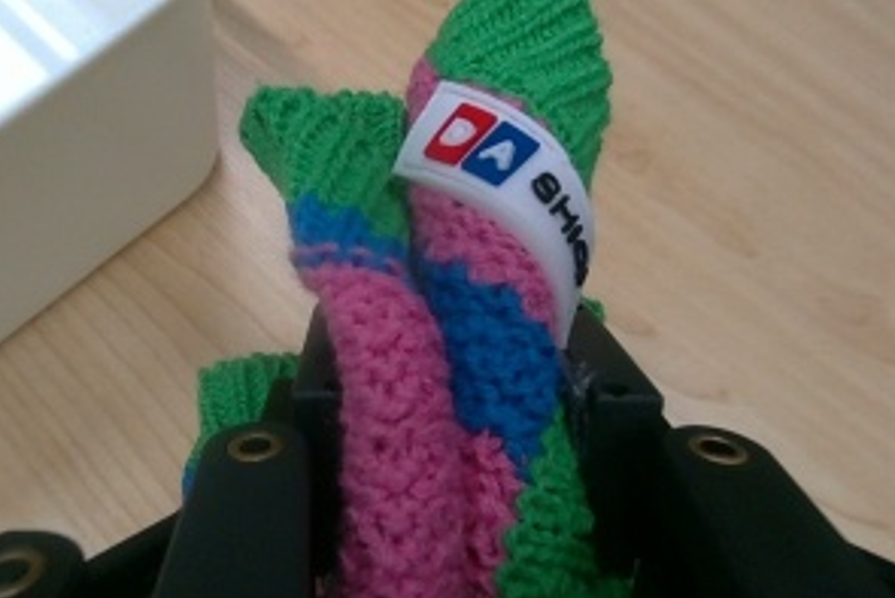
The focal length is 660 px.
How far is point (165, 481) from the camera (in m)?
0.198
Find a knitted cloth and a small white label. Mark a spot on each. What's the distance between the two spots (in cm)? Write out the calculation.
Knitted cloth: pixel (417, 508), depth ≈ 6.9 cm
Small white label: pixel (477, 153), depth ≈ 8.5 cm
Difference across the image ≈ 4.2 cm
Depth difference = 8.5 - 6.9 = 1.6 cm
Total distance = sqrt(difference across the image^2 + depth difference^2) = sqrt(4.2^2 + 1.6^2) = 4.5 cm
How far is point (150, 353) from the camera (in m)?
0.211
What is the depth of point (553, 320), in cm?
8.3
